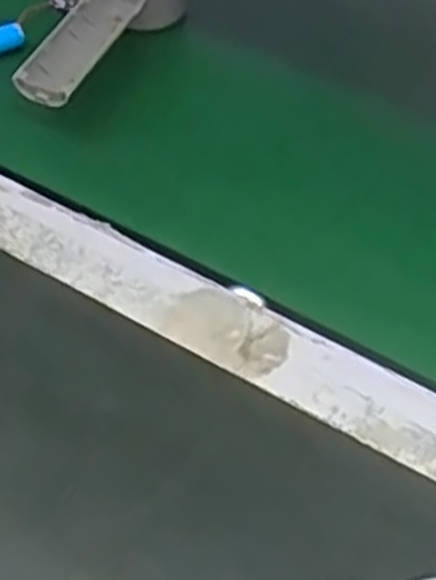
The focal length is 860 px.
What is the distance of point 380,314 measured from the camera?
2.328 feet

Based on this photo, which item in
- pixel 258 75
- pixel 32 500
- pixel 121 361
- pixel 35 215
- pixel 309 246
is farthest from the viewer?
pixel 309 246

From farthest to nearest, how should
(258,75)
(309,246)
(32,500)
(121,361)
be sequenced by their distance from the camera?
(309,246) > (258,75) > (121,361) > (32,500)

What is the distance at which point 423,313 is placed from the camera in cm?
70.6

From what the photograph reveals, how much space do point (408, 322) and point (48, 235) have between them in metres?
0.380

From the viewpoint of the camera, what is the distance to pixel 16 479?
34.2cm

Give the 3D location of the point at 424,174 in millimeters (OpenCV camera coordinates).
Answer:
(159, -90, 681)

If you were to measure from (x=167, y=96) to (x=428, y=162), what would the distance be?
8.53 inches

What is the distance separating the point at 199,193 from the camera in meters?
0.648

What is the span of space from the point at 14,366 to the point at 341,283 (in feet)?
1.260

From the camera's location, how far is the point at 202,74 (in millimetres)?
598

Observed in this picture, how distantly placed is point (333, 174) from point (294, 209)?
0.130 feet

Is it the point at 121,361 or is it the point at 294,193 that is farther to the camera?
the point at 294,193

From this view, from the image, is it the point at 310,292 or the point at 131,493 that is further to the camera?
the point at 310,292

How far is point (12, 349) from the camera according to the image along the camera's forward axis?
37.9cm

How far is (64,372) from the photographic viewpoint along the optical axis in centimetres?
37.3

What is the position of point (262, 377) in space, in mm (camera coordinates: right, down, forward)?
(19, 37, 377)

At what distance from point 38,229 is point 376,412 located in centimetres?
17.8

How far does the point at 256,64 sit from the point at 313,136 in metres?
0.076

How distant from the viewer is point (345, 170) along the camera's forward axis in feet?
2.208

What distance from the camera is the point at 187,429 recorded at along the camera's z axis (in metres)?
0.360

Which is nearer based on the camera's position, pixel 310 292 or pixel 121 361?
pixel 121 361

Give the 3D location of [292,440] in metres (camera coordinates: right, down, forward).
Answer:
(0.030, 0.061, 0.362)
